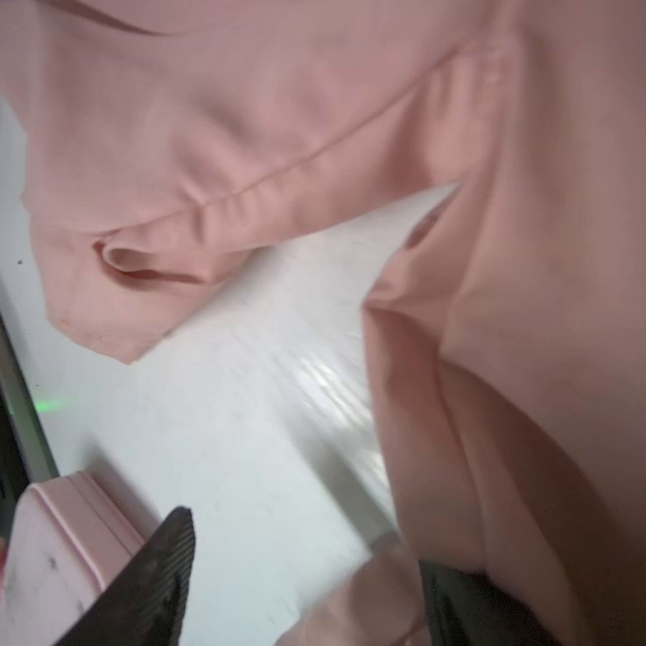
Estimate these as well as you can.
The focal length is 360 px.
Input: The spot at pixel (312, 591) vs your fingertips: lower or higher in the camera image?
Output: Lower.
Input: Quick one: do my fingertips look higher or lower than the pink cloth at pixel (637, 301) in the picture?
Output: Lower.
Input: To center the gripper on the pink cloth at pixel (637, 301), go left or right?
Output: Right.
